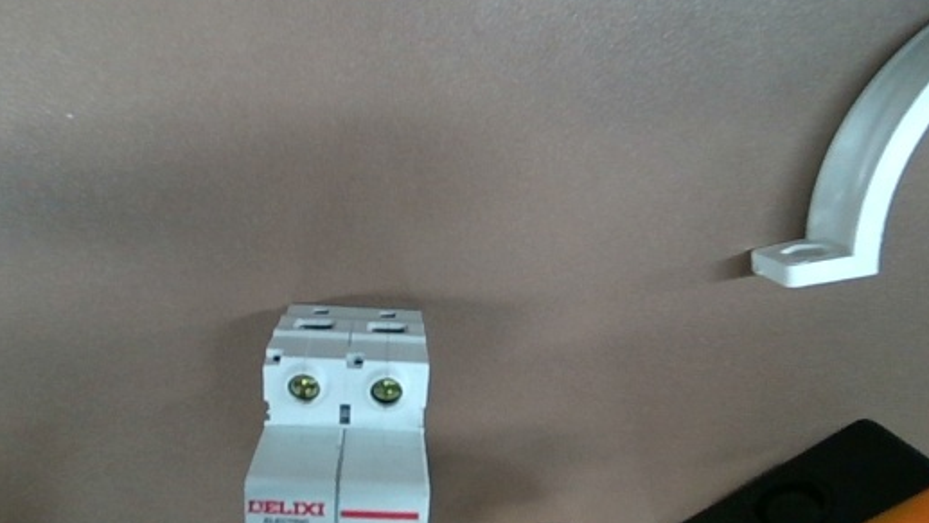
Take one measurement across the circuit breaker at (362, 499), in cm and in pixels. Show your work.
Physical span ≈ 3.5 cm
Opposite edges: (245, 499), (428, 499)
Apparent span = 428 − 245 = 183 px
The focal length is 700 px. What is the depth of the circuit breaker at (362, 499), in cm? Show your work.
Depth = focal length × physical span ÷ apparent span = 700 × 3.5 ÷ 183 = 13.4 cm
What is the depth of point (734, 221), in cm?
18.1
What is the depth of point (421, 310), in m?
0.19
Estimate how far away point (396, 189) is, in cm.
17.8
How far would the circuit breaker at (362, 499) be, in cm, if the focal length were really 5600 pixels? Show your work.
Depth = focal length × physical span ÷ apparent span = 5600 × 3.5 ÷ 183 = 107.1 cm
